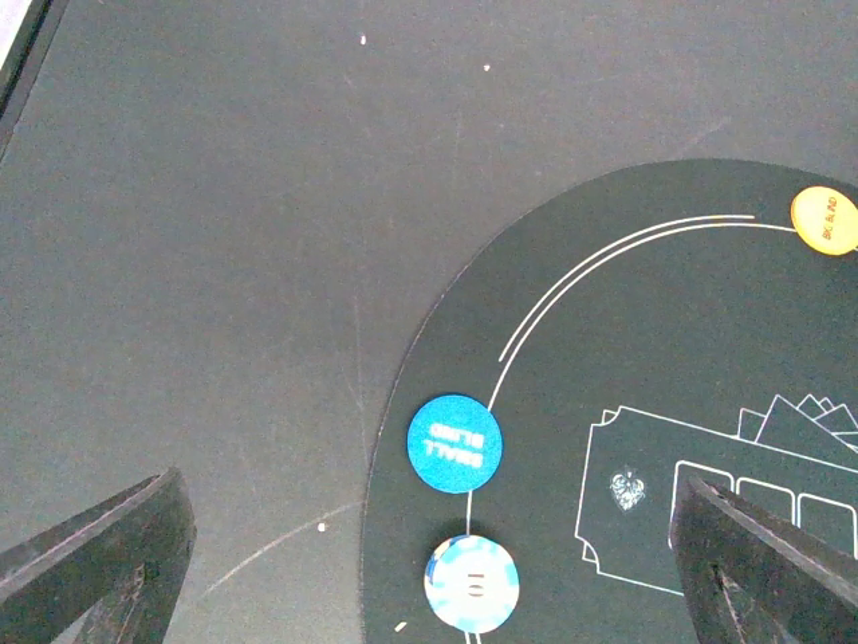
How wide is the blue disc at (453, 435) from the gripper's point of view in centimetres?
=> 4.8
